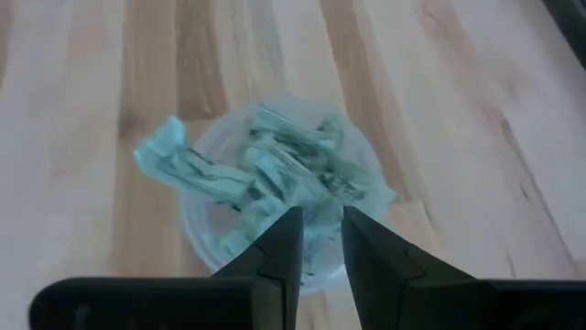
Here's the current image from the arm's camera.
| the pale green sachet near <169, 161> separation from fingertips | 79 mm |
